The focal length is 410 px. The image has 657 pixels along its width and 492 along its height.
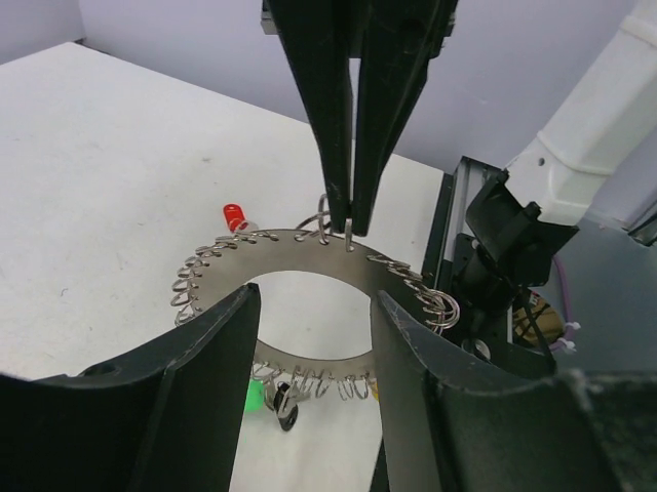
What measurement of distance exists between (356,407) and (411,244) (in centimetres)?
23.0

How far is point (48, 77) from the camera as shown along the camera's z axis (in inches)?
24.53

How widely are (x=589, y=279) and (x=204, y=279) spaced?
1.740 ft

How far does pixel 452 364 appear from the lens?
3.18 inches

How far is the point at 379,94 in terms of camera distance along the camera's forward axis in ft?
0.419

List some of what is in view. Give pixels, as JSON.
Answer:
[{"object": "green key", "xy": [254, 395]}, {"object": "keyring", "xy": [298, 254]}]

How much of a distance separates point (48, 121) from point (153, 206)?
9.01 inches

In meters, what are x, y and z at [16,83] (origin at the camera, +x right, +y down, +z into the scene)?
(-0.460, -0.249, 0.593)

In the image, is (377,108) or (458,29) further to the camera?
(458,29)

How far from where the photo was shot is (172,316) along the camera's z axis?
376 millimetres

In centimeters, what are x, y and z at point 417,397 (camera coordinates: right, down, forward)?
(1.6, 2.5, 7.0)

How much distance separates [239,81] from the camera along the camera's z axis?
0.713 meters

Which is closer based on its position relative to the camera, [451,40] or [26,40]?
[451,40]

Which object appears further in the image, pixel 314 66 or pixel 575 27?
pixel 575 27

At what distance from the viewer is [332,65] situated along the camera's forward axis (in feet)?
0.406

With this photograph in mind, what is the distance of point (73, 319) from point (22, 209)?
165 mm

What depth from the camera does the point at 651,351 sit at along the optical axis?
0.462 metres

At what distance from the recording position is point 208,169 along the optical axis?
1.765 ft
